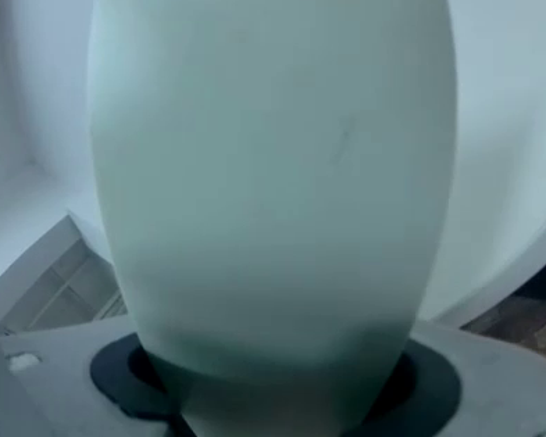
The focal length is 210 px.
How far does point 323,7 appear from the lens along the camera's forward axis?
2.7 centimetres

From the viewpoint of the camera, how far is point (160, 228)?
0.049 metres

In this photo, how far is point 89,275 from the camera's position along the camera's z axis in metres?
2.329

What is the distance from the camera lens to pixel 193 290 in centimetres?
5.4

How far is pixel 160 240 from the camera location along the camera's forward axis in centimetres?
5.0

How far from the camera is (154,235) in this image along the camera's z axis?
5.0 cm

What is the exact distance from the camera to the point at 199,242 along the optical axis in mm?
49

